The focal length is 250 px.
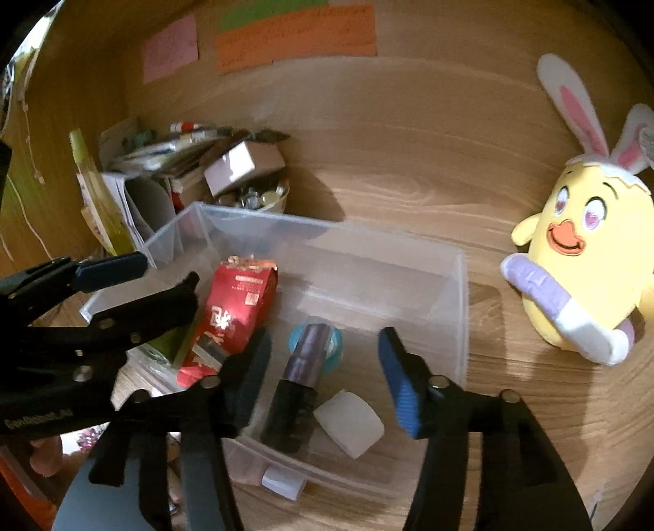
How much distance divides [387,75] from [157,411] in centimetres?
30.3

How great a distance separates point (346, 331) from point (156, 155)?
0.910ft

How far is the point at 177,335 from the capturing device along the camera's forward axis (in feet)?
0.614

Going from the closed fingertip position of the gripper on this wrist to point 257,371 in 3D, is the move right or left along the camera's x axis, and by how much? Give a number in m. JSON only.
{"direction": "left", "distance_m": 0.028}

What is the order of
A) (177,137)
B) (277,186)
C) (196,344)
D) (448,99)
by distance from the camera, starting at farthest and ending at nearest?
(177,137)
(277,186)
(448,99)
(196,344)

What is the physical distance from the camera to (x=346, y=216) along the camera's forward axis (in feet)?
1.066

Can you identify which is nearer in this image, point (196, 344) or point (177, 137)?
point (196, 344)

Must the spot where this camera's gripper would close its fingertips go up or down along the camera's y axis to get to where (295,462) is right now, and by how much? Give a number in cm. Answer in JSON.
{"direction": "down", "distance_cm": 3.8}

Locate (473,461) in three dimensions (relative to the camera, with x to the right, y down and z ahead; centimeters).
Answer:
(10.5, 13.3, 11.3)

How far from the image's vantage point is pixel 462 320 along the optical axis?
0.394 feet

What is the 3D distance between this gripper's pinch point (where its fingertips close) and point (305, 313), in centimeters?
9.5

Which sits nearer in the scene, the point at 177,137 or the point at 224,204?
the point at 224,204

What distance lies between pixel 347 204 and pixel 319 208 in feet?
0.131

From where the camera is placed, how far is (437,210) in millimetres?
273

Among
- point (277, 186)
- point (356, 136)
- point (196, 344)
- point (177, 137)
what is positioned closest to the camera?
point (196, 344)

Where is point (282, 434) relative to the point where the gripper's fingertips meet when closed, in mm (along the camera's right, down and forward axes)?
(-24, 57, -9)

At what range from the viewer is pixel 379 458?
12.9cm

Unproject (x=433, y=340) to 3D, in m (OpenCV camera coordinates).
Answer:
(0.092, 0.058, 0.189)

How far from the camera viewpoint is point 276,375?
180 millimetres

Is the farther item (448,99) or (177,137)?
(177,137)

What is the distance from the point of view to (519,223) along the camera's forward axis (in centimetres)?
23.2

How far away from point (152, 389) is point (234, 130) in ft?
1.059

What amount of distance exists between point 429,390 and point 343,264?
14.7cm

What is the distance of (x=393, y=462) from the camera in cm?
12.6

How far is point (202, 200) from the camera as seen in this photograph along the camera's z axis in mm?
286

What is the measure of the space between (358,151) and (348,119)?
0.041 meters

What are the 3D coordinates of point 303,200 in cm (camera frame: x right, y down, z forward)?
(-2.6, -9.5, 33.1)
